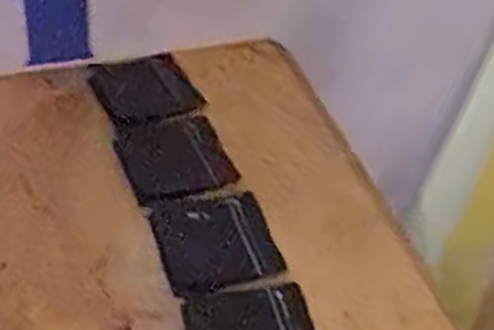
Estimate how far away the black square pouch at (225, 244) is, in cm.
93.4
